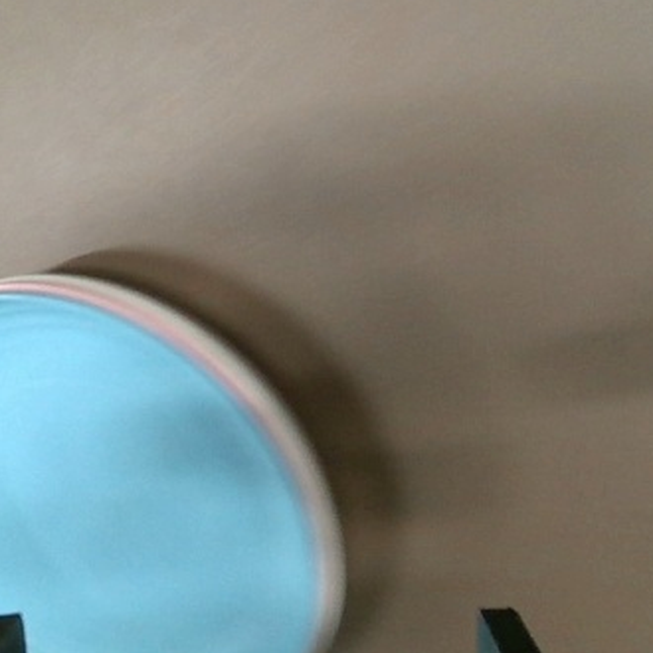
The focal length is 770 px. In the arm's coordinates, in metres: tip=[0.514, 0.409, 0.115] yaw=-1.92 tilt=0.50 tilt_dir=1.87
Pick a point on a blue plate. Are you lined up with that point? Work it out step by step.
Blue plate: at (56, 456)
Where the gripper would land: (403, 393)
Gap right in the image: about -0.129 m
Gap up in the image: about -0.037 m
Image right, in the arm's axes = (cos(yaw), sin(yaw)) = (cos(-1.92), sin(-1.92)) = (-0.342, -0.940)
Image up, in the arm's axes = (-sin(yaw), cos(yaw)) = (0.940, -0.342)
Move = gap right * image right + gap up * image up = -0.129 * (-0.342, -0.940) + (-0.037) * (0.940, -0.342) = (0.009, 0.134) m
Target = tip + move = (0.514, 0.409) + (0.009, 0.134) = (0.523, 0.543) m
Distance to move = sqrt(0.009^2 + 0.134^2) = 0.134 m
Lined up (within 0.02 m)? 0.134 >= 0.02, so no
